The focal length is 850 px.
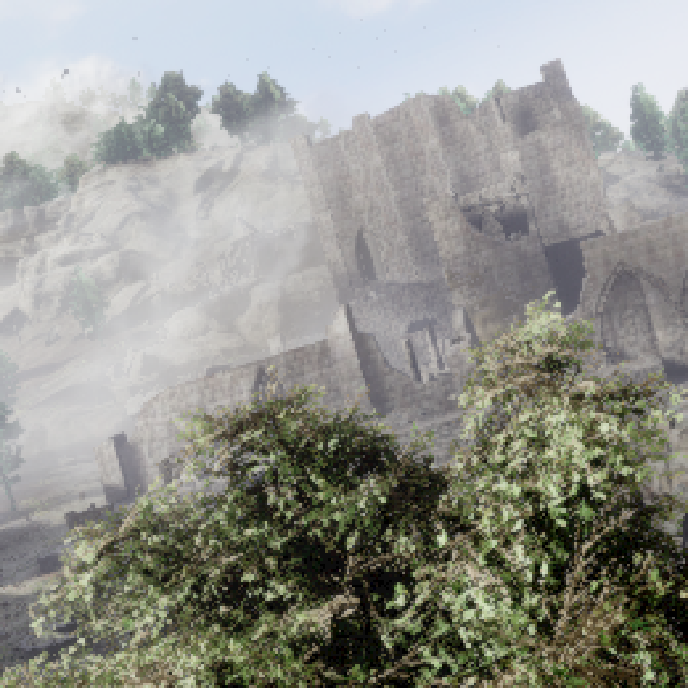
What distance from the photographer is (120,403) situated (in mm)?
77196

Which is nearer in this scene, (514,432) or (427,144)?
(514,432)

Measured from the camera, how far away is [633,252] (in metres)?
38.0

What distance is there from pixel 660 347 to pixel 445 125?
27.3 meters

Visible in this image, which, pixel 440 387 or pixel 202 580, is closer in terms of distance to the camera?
pixel 202 580

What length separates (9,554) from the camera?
153 ft

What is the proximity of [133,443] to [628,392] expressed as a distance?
4169 cm

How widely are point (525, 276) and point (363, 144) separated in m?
17.9

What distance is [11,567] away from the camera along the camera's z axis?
43823mm

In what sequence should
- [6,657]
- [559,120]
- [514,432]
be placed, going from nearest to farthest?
1. [514,432]
2. [6,657]
3. [559,120]

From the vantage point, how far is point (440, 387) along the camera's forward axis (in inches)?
1632

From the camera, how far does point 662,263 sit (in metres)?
37.6

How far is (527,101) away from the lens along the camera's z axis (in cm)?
6671

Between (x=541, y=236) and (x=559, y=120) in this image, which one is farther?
(x=559, y=120)

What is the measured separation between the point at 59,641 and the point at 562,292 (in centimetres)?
3733

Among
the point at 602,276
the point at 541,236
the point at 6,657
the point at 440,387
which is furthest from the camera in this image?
the point at 541,236

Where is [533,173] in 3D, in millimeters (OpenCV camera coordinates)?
(13501, -12244, 58221)

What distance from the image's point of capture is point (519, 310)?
164 ft

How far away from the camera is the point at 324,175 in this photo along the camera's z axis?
204 ft

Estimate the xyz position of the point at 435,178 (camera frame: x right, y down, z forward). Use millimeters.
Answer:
(6739, -12105, 59694)

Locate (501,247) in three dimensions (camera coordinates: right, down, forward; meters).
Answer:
(9.60, -6.00, 50.00)

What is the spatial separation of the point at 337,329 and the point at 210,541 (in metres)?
34.0

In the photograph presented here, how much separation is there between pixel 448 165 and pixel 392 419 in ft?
82.4
